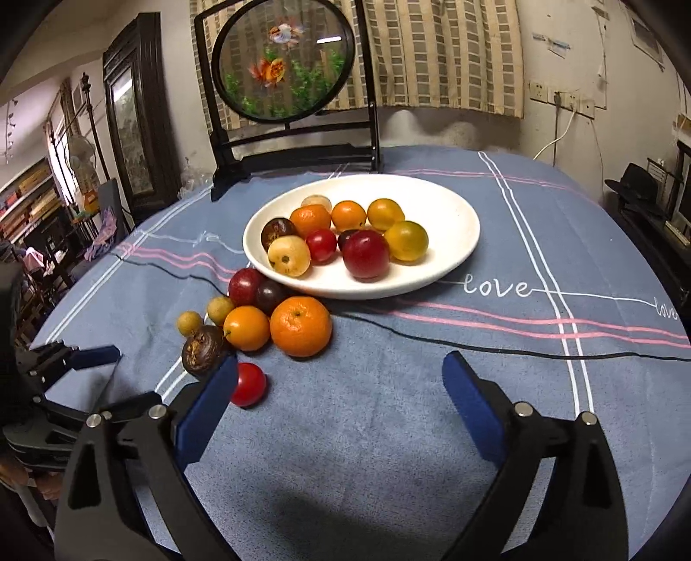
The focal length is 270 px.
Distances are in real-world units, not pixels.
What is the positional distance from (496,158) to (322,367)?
54.6cm

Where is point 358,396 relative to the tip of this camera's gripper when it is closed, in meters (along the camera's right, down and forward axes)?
(0.009, 0.036, 0.028)

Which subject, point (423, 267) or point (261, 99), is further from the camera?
point (261, 99)

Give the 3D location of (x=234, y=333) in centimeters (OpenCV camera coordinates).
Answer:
(-7.8, 3.8, 18.0)

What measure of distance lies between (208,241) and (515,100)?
1.010 meters

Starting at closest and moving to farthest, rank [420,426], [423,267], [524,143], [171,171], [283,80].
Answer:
[420,426], [423,267], [283,80], [524,143], [171,171]

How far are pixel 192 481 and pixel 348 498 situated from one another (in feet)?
0.318

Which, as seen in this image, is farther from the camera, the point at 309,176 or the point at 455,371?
the point at 309,176

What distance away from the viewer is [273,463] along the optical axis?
0.125 m

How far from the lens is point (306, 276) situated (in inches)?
9.72

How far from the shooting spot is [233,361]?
0.348 ft

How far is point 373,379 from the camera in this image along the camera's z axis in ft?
0.542

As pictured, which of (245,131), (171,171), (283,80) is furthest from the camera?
(171,171)

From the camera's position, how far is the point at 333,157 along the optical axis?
0.472 meters

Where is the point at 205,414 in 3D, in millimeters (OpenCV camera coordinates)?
(-47, 46, 74)

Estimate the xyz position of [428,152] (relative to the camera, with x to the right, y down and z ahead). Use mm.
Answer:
(190, -284, 516)

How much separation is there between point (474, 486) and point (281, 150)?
23.16 inches

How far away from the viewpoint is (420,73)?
70.5cm

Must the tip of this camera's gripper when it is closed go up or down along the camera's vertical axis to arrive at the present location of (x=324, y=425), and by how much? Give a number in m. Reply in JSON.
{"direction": "down", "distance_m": 0.051}

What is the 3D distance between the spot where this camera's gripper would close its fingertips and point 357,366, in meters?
0.051

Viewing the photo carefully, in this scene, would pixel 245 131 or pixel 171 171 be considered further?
pixel 171 171

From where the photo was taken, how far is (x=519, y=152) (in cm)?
81.4

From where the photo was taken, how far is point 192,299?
243mm

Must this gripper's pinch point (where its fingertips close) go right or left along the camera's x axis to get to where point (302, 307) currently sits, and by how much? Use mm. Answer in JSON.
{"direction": "left", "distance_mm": 28}

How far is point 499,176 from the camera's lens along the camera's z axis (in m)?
0.376

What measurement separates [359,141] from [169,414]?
116.8cm

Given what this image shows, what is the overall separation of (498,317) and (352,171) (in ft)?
1.386
